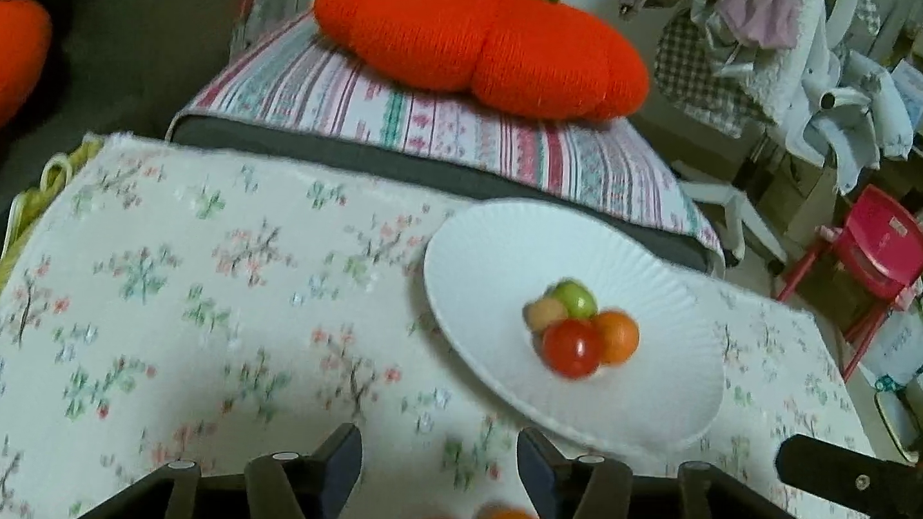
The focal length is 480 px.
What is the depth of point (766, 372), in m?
0.38
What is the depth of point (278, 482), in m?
0.09
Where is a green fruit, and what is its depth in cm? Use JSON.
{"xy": [575, 298], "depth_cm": 31.1}
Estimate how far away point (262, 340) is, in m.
0.25
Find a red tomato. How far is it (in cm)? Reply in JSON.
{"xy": [573, 347], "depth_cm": 27.5}
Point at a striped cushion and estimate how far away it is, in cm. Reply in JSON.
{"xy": [388, 111], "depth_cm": 38.2}
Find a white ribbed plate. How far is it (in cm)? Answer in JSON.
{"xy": [505, 246], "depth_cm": 33.3}
